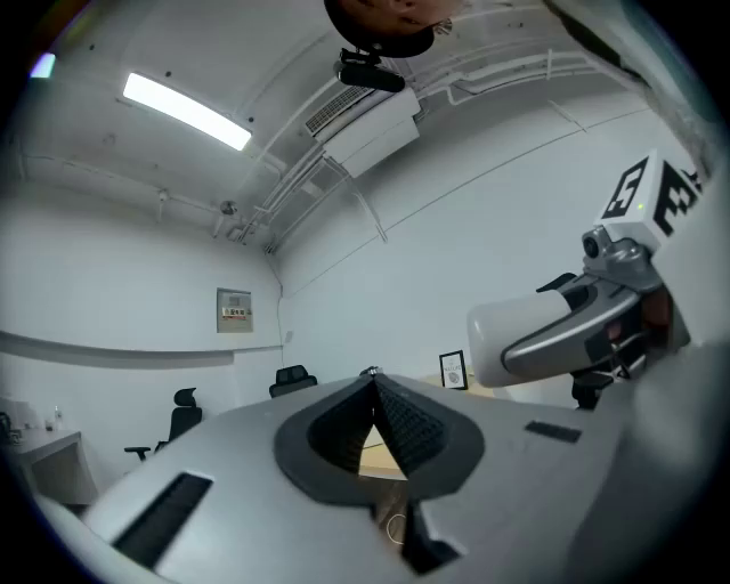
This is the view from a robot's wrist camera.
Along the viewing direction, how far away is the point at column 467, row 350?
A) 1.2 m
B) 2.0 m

A

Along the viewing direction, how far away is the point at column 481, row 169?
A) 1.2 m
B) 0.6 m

A

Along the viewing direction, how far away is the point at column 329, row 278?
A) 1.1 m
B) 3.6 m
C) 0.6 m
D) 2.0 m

D

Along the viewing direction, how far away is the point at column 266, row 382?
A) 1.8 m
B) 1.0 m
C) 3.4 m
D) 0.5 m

A

